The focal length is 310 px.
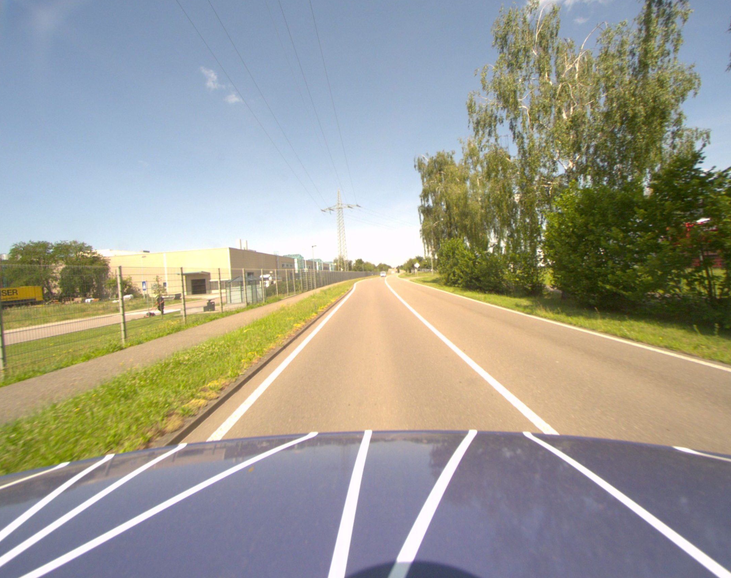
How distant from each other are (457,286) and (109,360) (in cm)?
2310

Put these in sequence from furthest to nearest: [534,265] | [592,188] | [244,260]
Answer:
[244,260] > [534,265] > [592,188]

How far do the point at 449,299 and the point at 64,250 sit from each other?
85.3m

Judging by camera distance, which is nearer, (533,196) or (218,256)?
(533,196)

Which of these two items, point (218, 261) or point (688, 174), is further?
point (218, 261)

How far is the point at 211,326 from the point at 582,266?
12.2 m

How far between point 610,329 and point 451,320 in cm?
413

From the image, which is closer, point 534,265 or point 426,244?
point 534,265

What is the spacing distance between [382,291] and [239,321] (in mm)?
14447

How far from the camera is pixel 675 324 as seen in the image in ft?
25.5

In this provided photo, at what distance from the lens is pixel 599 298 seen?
992cm

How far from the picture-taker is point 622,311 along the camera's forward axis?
10.0m

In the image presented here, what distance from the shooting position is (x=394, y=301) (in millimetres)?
16823

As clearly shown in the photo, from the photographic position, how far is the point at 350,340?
7783mm

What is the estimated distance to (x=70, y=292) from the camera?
6.68 meters

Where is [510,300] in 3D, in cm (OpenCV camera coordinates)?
(700, 53, 1478)

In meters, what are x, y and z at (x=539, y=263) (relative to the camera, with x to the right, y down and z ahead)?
(8.45, -1.23, 14.78)

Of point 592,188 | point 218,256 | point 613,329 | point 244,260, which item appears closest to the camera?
point 613,329

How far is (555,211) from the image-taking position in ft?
42.9

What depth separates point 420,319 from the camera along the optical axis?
10.7 m

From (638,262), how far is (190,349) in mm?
12071

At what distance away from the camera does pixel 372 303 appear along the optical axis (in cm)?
1631

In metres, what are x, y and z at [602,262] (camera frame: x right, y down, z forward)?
(7.77, -0.85, 9.99)
